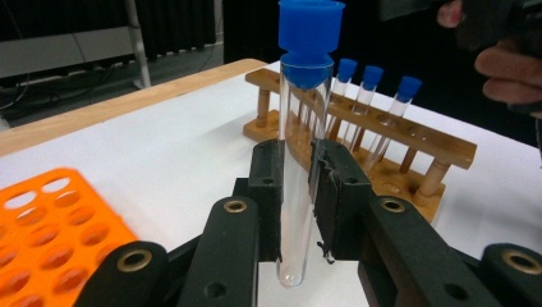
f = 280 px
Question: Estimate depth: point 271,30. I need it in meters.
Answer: 1.294 meters

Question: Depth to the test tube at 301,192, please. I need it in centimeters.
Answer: 8.2 centimeters

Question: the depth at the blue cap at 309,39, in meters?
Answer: 0.056 meters

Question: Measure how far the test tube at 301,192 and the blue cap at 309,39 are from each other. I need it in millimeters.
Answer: 44 millimeters

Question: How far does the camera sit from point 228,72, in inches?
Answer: 23.7 inches

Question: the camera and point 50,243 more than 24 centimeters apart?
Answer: no

